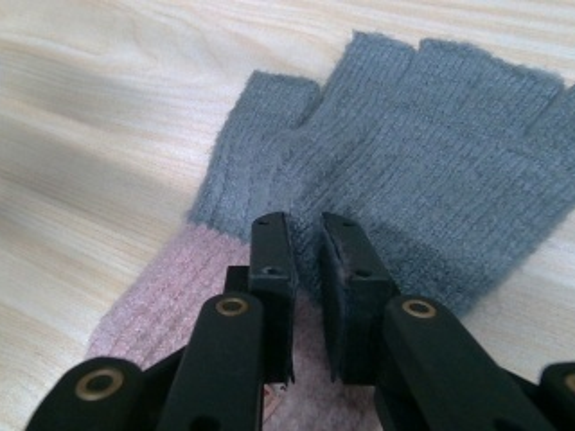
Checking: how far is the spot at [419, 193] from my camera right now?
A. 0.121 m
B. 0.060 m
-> A.
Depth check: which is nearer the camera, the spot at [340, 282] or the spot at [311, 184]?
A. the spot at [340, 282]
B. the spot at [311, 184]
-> A.
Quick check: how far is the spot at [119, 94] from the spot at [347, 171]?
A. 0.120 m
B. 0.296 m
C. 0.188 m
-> A.
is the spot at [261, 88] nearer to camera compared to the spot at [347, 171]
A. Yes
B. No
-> B.
